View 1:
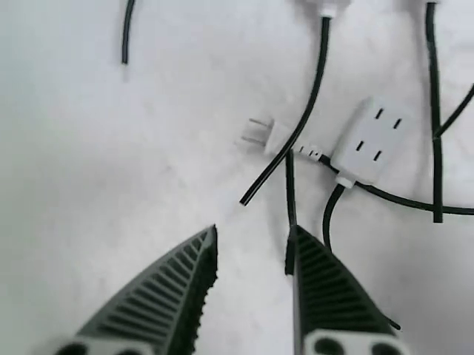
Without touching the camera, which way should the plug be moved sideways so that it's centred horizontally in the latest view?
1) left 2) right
1)
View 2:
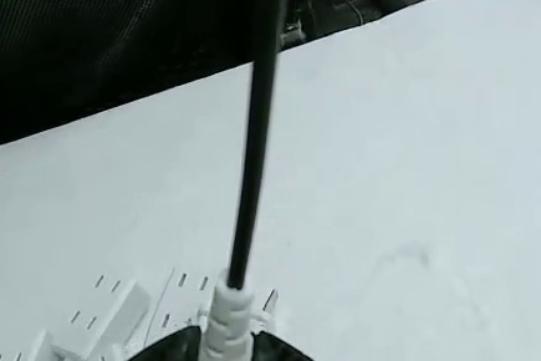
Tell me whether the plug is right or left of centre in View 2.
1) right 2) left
2)
